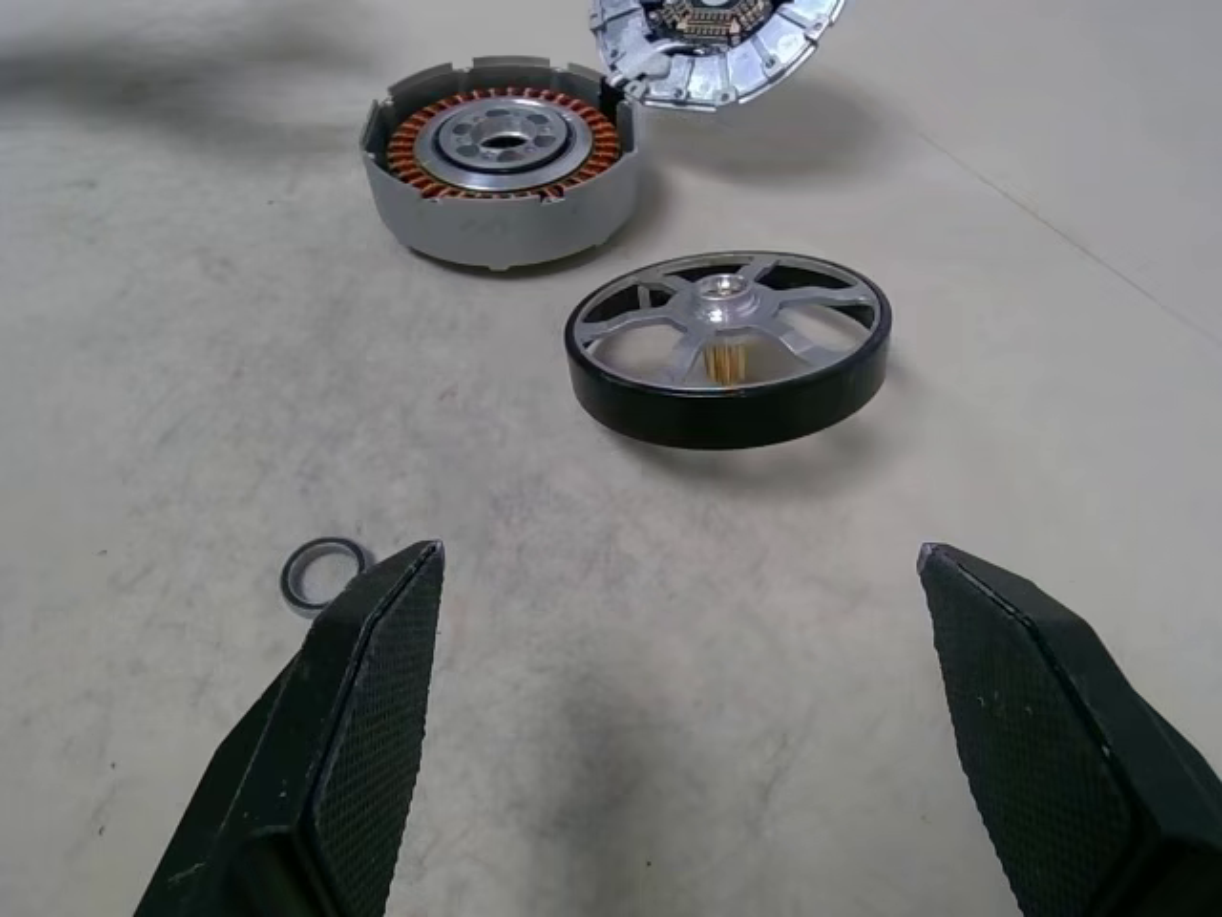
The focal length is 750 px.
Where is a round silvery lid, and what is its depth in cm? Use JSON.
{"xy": [701, 56], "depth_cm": 23.9}
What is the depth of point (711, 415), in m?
0.156
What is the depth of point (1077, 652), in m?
0.075
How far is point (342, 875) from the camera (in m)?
0.065
